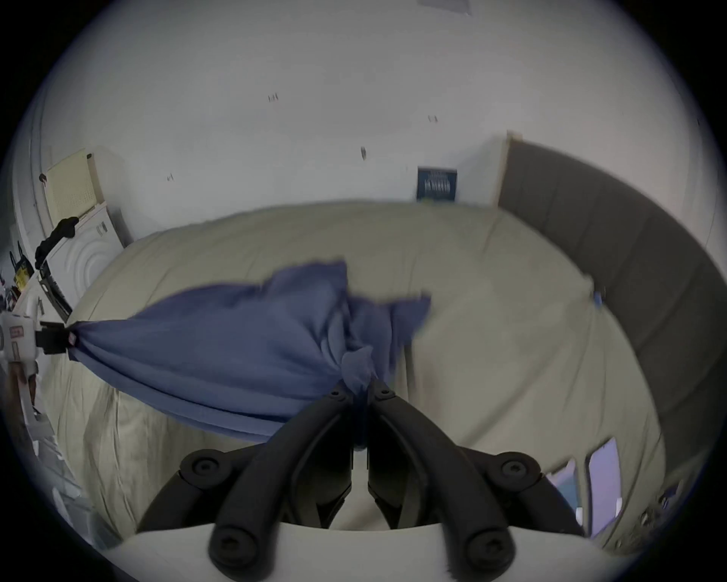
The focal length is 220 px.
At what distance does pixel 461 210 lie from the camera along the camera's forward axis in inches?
26.64

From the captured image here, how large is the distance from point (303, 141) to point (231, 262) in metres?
0.563

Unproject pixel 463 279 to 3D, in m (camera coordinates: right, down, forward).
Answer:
(0.196, -0.024, 0.392)

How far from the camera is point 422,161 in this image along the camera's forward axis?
2.476 feet

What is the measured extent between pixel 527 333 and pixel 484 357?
100mm

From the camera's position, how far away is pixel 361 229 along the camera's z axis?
56.8cm

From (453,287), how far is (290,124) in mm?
823

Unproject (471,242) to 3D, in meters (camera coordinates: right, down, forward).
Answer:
(0.274, -0.123, 0.494)

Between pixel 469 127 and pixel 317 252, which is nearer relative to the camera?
pixel 317 252

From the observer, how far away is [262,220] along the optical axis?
0.675 metres

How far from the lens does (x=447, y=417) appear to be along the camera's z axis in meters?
0.217

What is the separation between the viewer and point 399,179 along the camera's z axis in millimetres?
809

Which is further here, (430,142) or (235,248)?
(430,142)

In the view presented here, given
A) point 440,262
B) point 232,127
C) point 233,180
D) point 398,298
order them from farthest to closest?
point 233,180 → point 232,127 → point 440,262 → point 398,298

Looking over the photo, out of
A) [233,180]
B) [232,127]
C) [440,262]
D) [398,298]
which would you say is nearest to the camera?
[398,298]

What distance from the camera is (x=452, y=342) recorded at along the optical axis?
0.293 m

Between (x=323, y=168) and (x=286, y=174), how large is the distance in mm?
162

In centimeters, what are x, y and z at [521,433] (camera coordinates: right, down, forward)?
(19.8, 17.8, 18.2)

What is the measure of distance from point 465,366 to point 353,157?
818 millimetres

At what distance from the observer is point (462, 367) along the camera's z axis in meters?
0.262

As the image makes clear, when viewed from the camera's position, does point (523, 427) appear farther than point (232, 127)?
No

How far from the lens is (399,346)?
295 millimetres

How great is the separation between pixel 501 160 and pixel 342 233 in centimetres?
77.7
